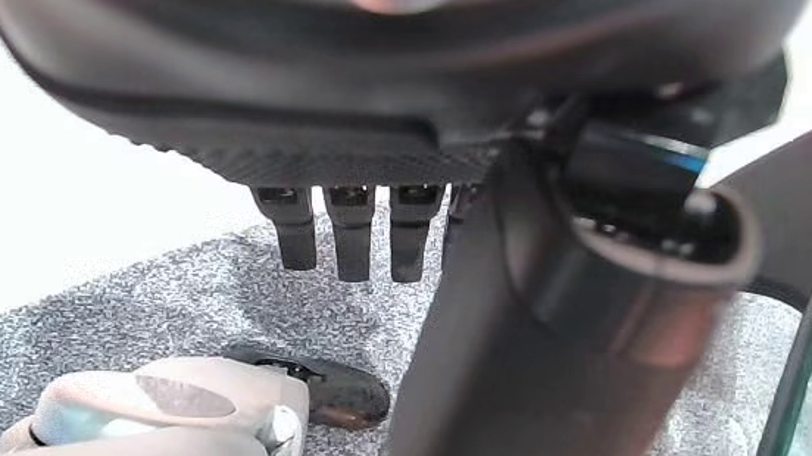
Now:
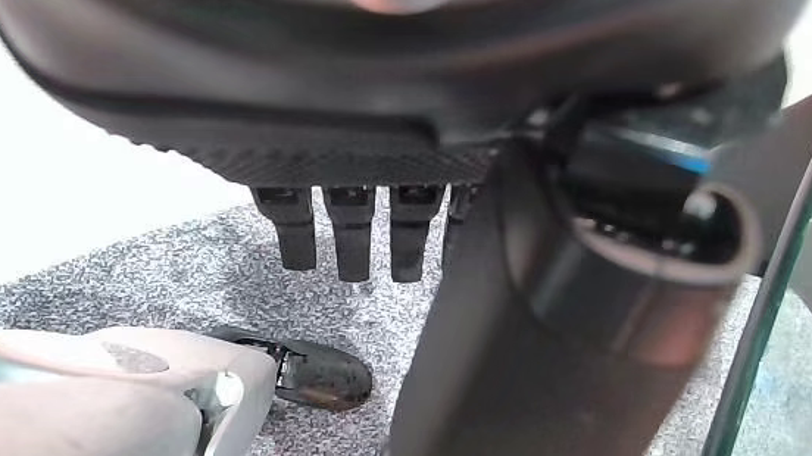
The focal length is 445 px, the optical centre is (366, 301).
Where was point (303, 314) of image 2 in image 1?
[321, 332]
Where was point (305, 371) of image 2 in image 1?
[324, 391]
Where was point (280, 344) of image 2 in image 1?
[299, 364]
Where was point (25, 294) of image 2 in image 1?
[47, 315]
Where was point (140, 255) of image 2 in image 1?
[160, 275]
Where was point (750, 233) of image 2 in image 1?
on the gripper
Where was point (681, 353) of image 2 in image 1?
on the gripper
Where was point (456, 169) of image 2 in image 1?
on the gripper
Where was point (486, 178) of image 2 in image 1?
on the gripper
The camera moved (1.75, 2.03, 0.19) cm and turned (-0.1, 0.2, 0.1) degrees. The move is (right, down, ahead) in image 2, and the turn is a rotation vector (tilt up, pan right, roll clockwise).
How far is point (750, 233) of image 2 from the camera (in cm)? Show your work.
Same point in image 1: it moves with the camera, so can't triangulate
Estimated depth ≈ 5.6 cm
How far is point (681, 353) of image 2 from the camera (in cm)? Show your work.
Same point in image 1: it moves with the camera, so can't triangulate
Estimated depth ≈ 5.6 cm
